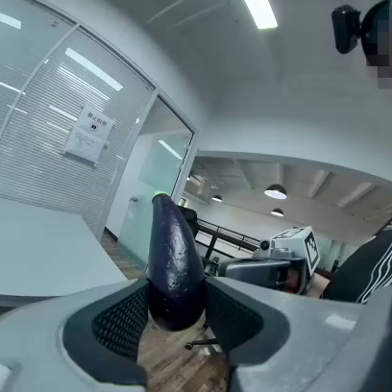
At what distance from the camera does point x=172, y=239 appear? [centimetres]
approximately 10.0 cm
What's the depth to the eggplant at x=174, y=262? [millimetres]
approximately 91 mm
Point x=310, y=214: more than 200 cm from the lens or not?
yes
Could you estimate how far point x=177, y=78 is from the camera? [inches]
approximately 69.9 in
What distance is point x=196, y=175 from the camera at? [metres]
approximately 5.650 m
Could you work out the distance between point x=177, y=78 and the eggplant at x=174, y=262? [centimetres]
approximately 242.6 cm
